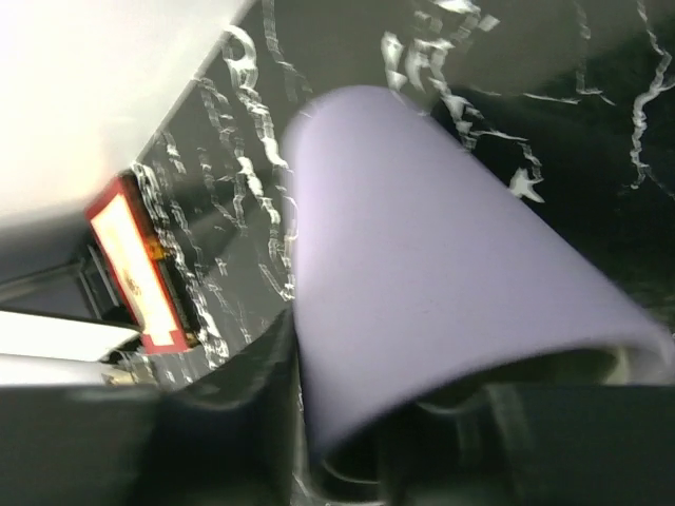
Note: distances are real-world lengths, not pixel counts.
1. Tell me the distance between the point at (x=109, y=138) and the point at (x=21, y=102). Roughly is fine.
About 4in.
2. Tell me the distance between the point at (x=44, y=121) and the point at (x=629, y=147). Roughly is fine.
About 14in.
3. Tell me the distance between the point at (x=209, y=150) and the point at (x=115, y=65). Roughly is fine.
About 3in.
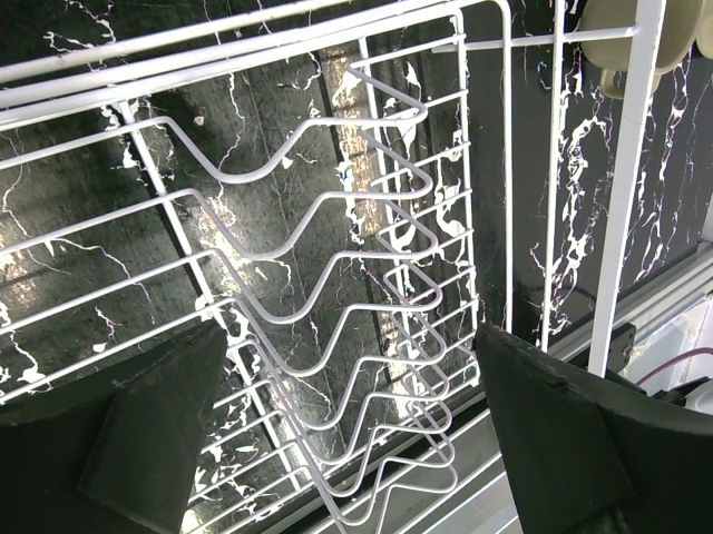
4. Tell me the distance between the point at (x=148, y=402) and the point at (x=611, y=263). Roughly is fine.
About 9in.
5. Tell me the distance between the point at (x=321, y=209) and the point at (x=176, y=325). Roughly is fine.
About 4in.
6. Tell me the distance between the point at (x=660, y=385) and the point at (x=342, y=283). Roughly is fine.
About 25in.
